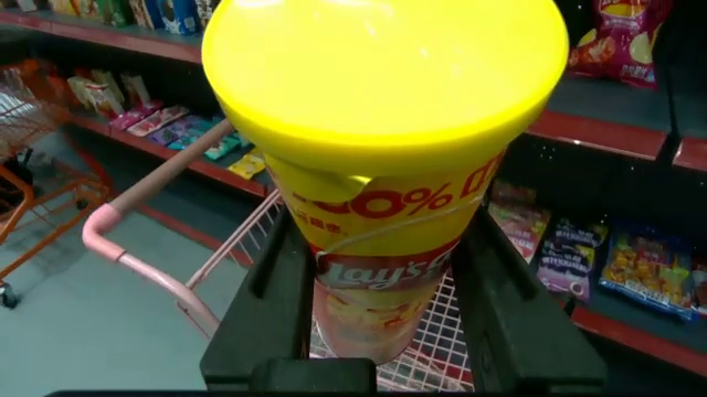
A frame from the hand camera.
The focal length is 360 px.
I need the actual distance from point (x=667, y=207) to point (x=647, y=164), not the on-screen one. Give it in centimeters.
Measured point to point, point (x=667, y=207) and point (x=647, y=164) are 12.8 cm apart.

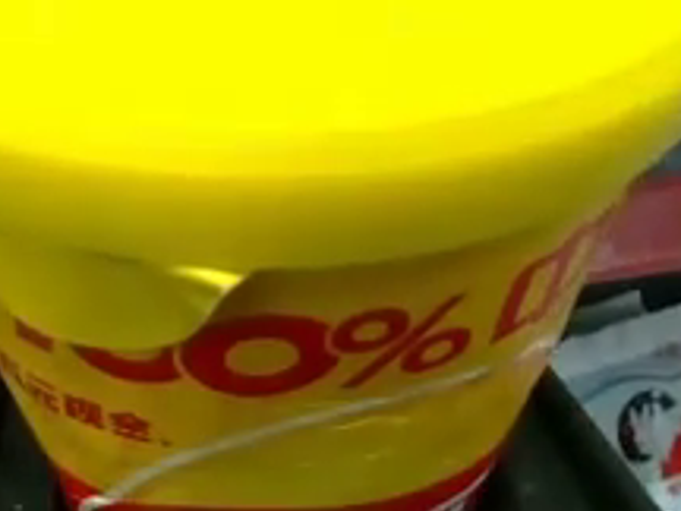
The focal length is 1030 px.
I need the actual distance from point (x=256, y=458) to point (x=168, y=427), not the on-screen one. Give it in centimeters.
Measured point to point, point (x=256, y=458) and point (x=168, y=427) are 0.7 cm apart.

